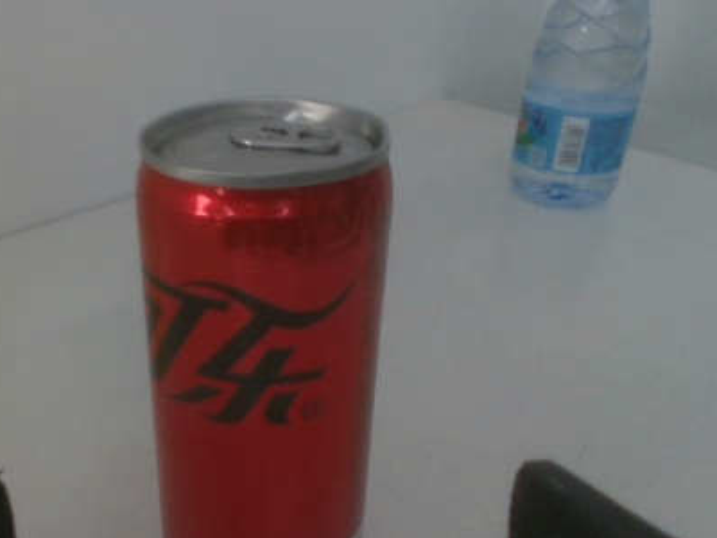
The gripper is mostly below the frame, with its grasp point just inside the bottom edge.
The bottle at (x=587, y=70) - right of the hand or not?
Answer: Yes.
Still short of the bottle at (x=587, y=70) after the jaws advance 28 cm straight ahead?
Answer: Yes.
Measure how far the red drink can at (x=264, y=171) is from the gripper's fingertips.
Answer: 2.7 in.
